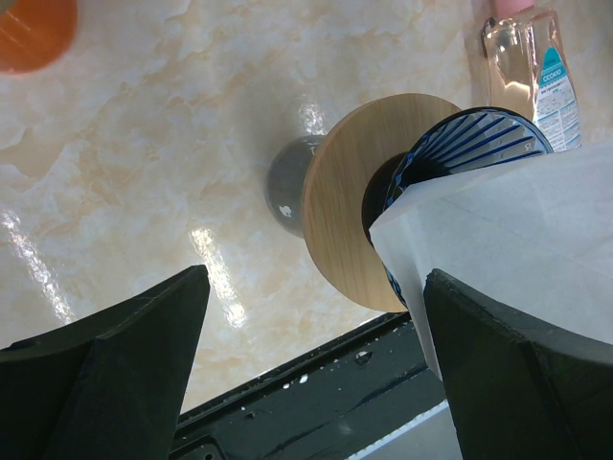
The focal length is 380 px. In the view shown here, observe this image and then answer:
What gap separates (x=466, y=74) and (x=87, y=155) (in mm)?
343

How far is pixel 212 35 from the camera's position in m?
0.282

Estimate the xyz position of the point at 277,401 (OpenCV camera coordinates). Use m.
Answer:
(-0.033, 0.165, 0.361)

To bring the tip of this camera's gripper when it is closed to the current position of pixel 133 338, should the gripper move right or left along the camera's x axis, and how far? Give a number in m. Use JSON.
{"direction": "left", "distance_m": 0.044}

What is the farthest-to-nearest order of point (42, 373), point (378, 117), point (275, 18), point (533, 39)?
point (533, 39), point (275, 18), point (378, 117), point (42, 373)

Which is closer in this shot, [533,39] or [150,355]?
[150,355]

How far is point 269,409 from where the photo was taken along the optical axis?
0.359 m

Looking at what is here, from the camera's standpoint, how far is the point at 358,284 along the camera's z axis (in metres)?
0.202

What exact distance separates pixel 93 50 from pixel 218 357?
261mm

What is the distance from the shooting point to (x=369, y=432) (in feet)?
1.314

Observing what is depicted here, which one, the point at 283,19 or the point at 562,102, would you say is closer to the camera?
the point at 283,19

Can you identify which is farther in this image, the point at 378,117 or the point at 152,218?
the point at 152,218

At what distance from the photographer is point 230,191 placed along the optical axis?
1.015ft

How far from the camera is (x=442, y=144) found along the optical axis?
0.168 metres

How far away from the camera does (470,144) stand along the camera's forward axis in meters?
0.171

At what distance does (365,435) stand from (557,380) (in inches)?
15.16

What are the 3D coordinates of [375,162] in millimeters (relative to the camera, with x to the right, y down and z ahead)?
(33, -35, 191)

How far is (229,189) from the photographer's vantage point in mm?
309

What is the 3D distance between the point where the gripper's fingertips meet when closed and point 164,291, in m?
0.058

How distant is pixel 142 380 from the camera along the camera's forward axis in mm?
96

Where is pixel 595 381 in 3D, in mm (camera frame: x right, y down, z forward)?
(44, 24, 58)

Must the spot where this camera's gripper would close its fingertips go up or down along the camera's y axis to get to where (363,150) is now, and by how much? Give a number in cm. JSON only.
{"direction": "up", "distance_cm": 5.9}

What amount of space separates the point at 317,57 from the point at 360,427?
0.367 m

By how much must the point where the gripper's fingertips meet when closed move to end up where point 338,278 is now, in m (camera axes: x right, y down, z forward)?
(0.013, 0.006, 0.049)

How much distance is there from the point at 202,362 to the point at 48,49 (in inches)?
10.39

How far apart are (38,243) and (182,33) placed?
0.187 meters

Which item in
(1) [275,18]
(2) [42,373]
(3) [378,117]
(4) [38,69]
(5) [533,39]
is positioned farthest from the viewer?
(5) [533,39]
